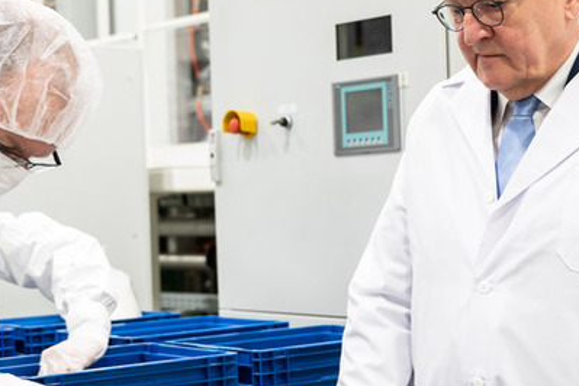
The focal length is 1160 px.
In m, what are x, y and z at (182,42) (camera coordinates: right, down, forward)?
(-0.53, -0.75, 5.89)

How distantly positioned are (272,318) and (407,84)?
78 cm

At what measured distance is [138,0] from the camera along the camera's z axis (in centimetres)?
438

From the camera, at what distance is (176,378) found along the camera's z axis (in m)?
1.83

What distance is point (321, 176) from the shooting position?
286 cm

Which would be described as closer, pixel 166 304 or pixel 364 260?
pixel 364 260

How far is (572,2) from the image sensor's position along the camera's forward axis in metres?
1.65

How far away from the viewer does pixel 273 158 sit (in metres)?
3.01

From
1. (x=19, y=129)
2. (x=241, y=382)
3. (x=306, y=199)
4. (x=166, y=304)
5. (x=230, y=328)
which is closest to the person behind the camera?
(x=19, y=129)

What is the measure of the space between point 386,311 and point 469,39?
416mm

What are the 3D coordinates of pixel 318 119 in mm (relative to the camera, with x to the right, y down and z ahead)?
(72, -180, 2862)

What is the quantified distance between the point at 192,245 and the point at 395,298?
335 centimetres

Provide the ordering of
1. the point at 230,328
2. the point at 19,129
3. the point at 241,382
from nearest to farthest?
the point at 19,129, the point at 241,382, the point at 230,328

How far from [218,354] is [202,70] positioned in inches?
161

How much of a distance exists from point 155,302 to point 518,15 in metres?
3.12

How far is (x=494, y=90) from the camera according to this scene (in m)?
1.70

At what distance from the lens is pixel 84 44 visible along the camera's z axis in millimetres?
1672

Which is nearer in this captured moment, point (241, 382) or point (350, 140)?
point (241, 382)

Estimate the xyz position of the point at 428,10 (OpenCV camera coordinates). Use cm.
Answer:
(31, -40, 254)

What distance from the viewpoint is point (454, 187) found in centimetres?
165

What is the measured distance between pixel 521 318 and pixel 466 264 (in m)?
0.12

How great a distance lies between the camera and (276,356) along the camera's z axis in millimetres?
1919

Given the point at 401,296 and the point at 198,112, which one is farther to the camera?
the point at 198,112
